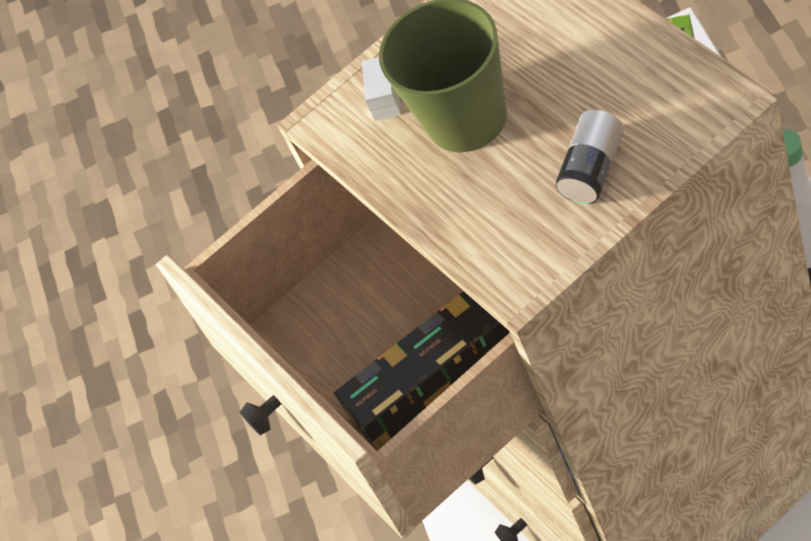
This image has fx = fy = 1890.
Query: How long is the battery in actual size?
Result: 7 cm
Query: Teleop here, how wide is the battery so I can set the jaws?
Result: 3 cm
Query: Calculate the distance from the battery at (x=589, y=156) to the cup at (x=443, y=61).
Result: 15 cm
